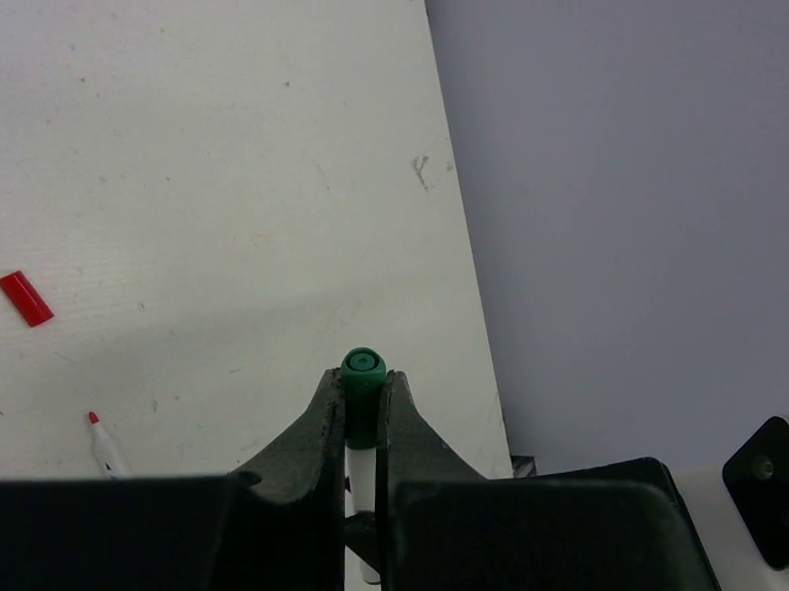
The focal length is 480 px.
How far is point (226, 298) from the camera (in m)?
0.364
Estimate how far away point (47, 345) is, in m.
0.271
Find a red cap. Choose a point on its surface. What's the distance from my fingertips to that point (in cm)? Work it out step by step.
Where the fingertips would meet: at (375, 378), depth ≈ 14.8 cm
Red cap: at (15, 283), depth ≈ 25.8 cm
Forward = object depth − fingertip depth = 25.8 − 14.8 = 11.0 cm
Right of the fingertips ≈ -20.2 cm
Down from the fingertips ≈ -3.3 cm
Distance = √(forward² + right² + down²) = √(11.0² + (-20.2)² + (-3.3)²) = 23.2 cm
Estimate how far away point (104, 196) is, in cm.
30.5
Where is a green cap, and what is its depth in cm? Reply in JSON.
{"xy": [363, 372], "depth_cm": 12.9}
